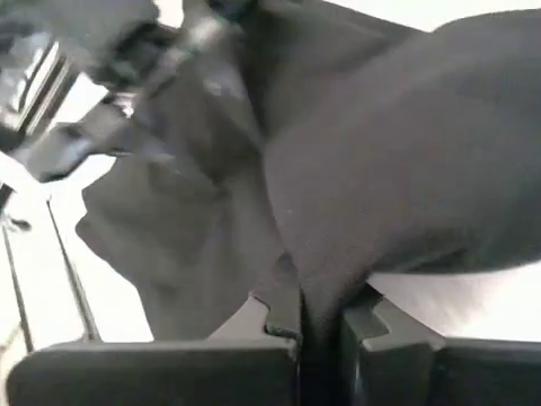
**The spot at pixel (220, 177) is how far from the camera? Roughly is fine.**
About 26 cm.

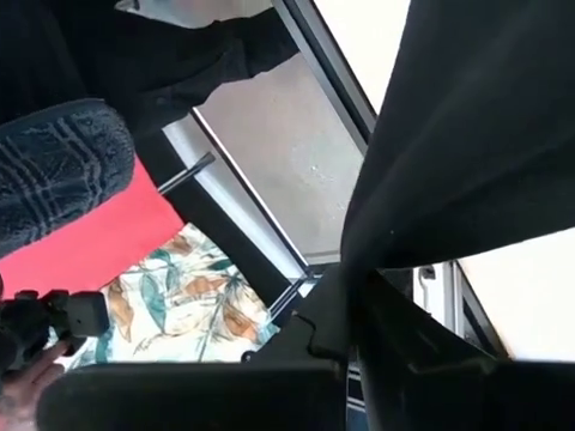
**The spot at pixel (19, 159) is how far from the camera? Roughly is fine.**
About 47 cm.

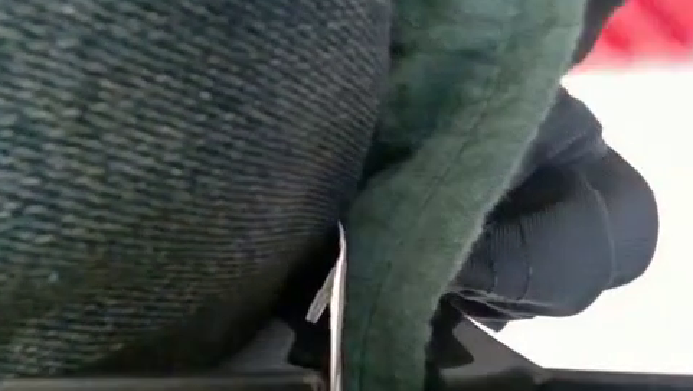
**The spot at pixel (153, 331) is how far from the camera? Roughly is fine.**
About 7 cm.

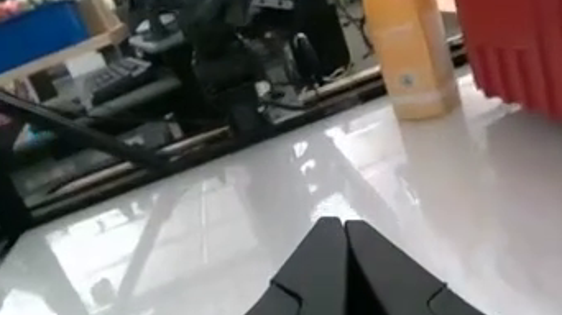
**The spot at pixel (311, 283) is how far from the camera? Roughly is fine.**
About 7 cm.

